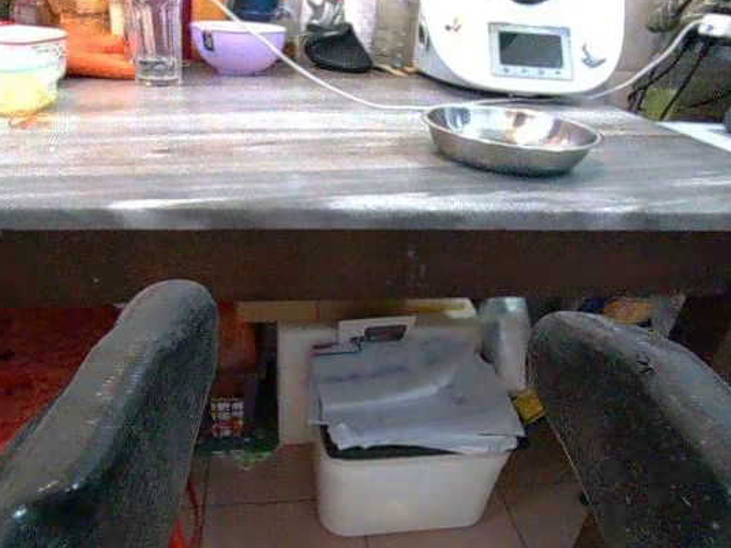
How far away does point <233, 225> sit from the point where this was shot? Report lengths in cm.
36.8 centimeters
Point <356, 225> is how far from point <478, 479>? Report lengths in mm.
688 millimeters
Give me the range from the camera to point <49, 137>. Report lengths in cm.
46.8 centimeters
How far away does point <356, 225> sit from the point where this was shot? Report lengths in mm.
383 millimeters
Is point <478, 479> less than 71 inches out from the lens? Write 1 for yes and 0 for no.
1
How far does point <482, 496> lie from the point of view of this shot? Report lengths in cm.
95.5 centimeters
